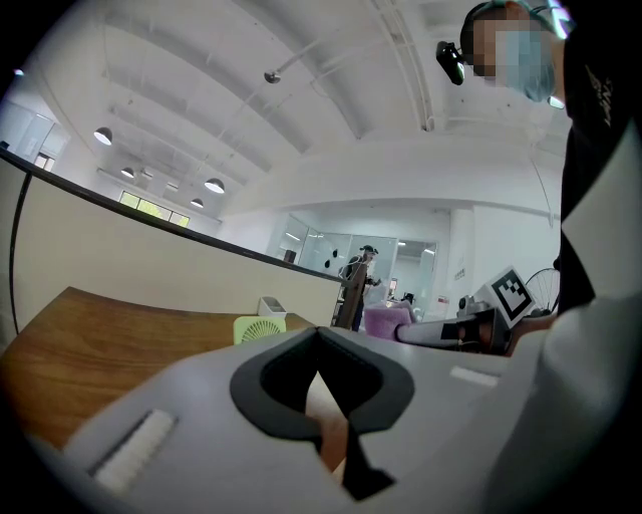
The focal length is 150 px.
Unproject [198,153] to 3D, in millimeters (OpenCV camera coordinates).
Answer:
(-3279, -2794, 3070)

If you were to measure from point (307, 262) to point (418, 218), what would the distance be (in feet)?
10.941

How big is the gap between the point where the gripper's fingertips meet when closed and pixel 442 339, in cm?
15.0

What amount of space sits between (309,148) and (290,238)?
7.985 ft

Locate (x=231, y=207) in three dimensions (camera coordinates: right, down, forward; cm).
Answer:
(-315.6, -172.5, 502.9)

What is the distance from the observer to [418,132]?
1.813 meters

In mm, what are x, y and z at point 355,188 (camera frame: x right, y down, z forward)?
(604, -1023, 2203)

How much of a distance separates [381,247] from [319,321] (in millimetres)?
3163

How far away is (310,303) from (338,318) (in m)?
0.806

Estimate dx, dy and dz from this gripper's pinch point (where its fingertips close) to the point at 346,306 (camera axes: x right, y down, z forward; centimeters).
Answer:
(34.3, 57.0, 159.8)

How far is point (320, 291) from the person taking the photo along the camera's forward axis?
1.069 meters

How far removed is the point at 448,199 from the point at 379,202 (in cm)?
90.5

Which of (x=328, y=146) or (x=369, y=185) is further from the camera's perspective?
(x=328, y=146)

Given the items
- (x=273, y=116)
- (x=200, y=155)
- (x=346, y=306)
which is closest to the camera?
(x=346, y=306)

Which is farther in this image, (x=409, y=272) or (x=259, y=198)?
(x=259, y=198)

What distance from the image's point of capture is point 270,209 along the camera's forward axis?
3.566 m

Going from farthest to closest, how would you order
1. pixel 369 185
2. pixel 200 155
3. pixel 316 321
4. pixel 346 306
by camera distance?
pixel 200 155
pixel 369 185
pixel 346 306
pixel 316 321

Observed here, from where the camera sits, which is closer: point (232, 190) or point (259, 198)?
point (259, 198)

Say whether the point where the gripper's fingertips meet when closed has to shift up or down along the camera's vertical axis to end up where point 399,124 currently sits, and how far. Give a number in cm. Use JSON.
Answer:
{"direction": "up", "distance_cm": 222.0}

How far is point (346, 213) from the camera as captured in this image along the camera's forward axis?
4.198 m

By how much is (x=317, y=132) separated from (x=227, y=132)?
2.160m

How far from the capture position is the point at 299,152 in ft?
10.592

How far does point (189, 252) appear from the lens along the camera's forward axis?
16.84 inches

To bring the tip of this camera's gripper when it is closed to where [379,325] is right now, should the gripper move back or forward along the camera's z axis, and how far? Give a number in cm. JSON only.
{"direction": "forward", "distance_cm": 7.3}

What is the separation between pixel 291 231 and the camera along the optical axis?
4.279 m

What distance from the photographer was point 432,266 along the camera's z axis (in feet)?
9.953

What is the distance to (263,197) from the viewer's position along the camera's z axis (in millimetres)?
3846
